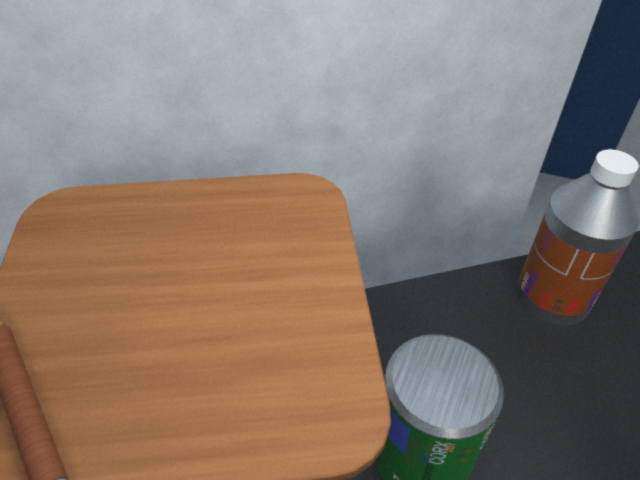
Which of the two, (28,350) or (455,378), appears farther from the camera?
(455,378)

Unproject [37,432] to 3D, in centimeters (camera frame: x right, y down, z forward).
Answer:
(-11.6, 7.9, 23.3)

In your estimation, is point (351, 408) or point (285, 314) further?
point (285, 314)

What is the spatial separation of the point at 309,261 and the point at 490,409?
143 millimetres

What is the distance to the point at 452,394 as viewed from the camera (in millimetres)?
349

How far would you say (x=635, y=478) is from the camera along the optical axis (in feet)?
1.393

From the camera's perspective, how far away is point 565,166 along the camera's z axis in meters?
1.889

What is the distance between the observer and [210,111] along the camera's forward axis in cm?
74.1

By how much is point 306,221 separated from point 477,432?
0.527ft

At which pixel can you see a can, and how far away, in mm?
(438, 409), 342 mm

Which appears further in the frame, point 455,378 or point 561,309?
point 561,309

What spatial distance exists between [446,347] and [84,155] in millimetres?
560

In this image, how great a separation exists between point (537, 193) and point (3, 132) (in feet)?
5.272

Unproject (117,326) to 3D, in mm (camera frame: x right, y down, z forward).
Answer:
(-102, 43, 285)

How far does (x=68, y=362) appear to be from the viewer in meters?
0.270

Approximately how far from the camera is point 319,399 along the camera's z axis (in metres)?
0.258

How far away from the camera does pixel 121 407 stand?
25.4cm

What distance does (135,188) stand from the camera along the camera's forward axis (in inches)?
14.17
